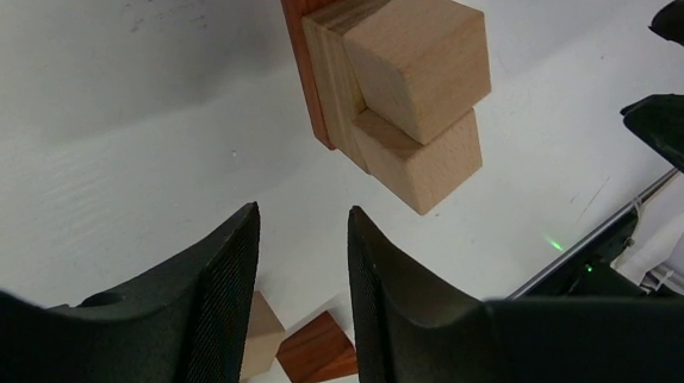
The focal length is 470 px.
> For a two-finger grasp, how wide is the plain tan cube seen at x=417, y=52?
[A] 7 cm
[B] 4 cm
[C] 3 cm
[B] 4 cm
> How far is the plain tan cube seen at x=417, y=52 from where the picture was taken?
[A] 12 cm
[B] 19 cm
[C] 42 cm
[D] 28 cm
[A] 12 cm
